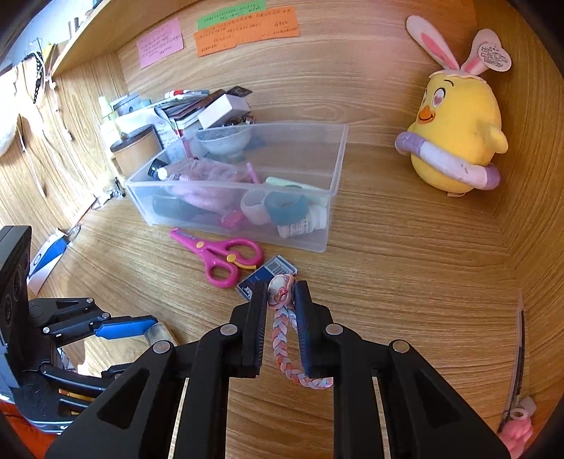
If the camera image were flipped horizontally, on which side of the tape roll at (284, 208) would the yellow plush chick appear, left or right? Left.
Reading the picture as a north-up map, is the yellow plush chick further north than the tape roll? Yes.
If the camera had to face away from the yellow plush chick, which way would it rotate, right or left? Left.
Working up from the photo's lower edge, would the tape roll be met sooner than the yellow plush chick? Yes.
